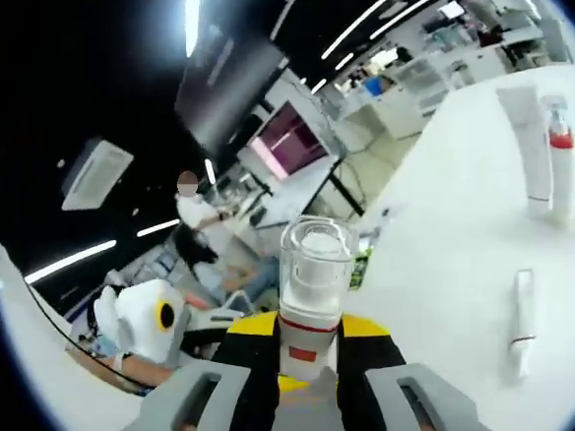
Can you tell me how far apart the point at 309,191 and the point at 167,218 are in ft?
14.691

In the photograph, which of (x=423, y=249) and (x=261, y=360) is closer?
(x=261, y=360)

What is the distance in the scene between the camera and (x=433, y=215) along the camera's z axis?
1.067 ft

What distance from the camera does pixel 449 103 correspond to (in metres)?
0.586

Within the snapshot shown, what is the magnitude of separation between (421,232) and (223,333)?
0.352 meters

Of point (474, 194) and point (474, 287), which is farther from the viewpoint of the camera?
point (474, 194)

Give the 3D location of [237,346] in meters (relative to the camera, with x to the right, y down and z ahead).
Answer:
(-0.021, 0.051, 0.069)

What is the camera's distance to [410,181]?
46.6 centimetres

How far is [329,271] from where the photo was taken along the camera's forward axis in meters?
0.081

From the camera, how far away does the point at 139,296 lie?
0.131 metres

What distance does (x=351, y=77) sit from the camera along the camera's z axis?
392.4cm

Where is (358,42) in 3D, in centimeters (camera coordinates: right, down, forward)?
(154.6, -415.0, 346.5)

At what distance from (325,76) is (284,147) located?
4668mm

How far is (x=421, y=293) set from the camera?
9.40 inches

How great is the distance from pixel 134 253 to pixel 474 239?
5456mm

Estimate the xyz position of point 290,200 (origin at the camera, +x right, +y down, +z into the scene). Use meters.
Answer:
(0.011, -0.047, 0.650)

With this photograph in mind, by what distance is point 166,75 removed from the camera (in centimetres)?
172.5

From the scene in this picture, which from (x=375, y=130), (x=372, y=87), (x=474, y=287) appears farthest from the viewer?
(x=375, y=130)

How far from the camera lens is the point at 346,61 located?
12.561 feet

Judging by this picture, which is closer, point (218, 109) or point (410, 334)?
point (410, 334)

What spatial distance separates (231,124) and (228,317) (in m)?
0.655

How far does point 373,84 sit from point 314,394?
3.149 metres

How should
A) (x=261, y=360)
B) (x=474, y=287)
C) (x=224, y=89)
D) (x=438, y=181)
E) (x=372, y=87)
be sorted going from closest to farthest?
(x=261, y=360)
(x=474, y=287)
(x=438, y=181)
(x=224, y=89)
(x=372, y=87)
